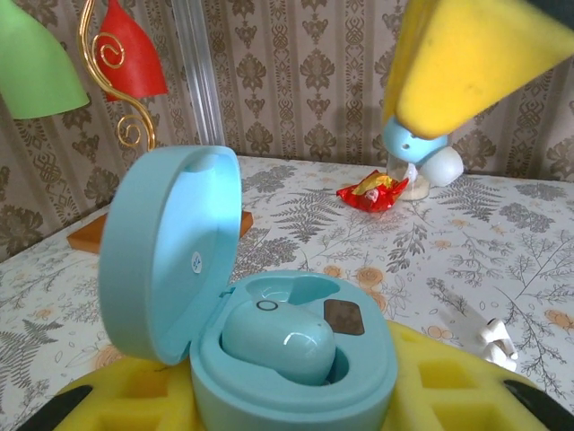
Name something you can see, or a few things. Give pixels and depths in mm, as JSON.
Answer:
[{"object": "well", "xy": [300, 289], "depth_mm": 98}]

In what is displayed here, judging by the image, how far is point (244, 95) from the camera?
0.734 meters

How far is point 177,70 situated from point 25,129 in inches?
12.69

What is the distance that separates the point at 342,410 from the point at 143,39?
516 millimetres

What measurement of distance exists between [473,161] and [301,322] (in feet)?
2.108

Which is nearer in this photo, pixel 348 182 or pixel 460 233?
pixel 460 233

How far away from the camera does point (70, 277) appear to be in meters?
0.402

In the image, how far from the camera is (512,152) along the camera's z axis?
575mm

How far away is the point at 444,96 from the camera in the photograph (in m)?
0.090

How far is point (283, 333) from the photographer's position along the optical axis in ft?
0.194

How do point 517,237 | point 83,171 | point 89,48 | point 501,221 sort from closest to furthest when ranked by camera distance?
1. point 89,48
2. point 517,237
3. point 501,221
4. point 83,171

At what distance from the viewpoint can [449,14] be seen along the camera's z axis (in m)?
0.080

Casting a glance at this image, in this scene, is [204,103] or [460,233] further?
[204,103]

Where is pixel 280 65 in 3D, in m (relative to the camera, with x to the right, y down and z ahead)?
(-0.019, -0.291, 0.671)

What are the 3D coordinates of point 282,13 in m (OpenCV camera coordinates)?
(-0.013, -0.364, 0.624)

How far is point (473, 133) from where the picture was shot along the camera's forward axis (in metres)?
0.586

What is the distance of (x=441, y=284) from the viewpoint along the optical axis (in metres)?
0.344

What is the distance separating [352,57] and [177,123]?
0.370m
